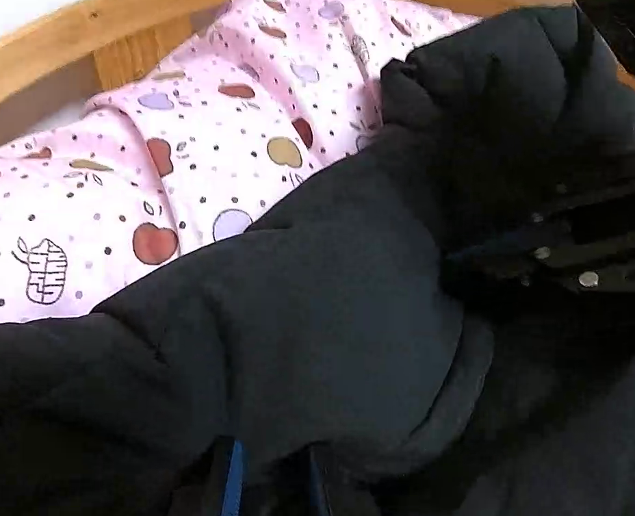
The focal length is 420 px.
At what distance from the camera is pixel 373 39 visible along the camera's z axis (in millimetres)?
224

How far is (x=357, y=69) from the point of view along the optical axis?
21.5cm

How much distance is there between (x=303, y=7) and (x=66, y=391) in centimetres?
26.2

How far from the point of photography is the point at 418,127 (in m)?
0.184

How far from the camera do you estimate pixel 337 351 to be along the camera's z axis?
12.3 cm

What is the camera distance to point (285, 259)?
12.9 centimetres

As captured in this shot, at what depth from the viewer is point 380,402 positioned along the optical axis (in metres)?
0.125

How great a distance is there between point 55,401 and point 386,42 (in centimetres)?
23.8

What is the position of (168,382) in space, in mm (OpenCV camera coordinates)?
(-39, 32, 103)

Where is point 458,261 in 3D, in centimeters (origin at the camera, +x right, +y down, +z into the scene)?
(5.3, 0.0, 15.2)

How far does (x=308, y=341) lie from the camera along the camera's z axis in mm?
120

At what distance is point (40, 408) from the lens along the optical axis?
3.45 inches

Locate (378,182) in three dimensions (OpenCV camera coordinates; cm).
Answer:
(2.4, -3.0, 16.3)

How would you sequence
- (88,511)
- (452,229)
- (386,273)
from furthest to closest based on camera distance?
(452,229)
(386,273)
(88,511)

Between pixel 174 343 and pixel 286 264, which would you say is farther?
pixel 286 264

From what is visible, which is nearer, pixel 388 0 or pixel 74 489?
pixel 74 489

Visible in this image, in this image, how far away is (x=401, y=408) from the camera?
12.9 centimetres

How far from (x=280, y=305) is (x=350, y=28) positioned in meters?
0.193

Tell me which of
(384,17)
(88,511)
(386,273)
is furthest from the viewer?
(384,17)

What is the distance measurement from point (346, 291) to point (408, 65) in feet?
0.453

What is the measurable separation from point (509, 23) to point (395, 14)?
0.267 ft

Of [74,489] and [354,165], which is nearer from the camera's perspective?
[74,489]

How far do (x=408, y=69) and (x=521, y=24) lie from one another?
0.241ft
